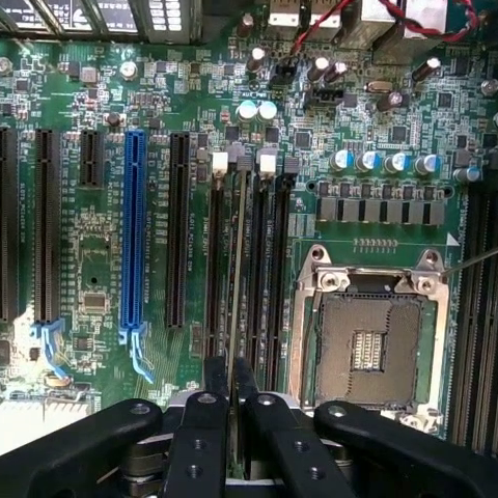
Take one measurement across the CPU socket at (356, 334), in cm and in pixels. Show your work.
Real span ≈ 7.5 cm
Endpoints: (293, 330), (444, 341)
Apparent span = sqrt((444 - 293)^2 + (341 - 330)^2) = 151 px
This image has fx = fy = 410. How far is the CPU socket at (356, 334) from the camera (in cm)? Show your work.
Distance from the camera = focal length * real span / apparent span = 410 * 7.5 / 151 = 20.4 cm
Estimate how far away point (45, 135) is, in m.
0.182
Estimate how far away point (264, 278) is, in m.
0.194
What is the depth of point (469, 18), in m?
0.183
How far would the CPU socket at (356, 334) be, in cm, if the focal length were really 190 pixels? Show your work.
Distance from the camera = focal length * real span / apparent span = 190 * 7.5 / 151 = 9.4 cm
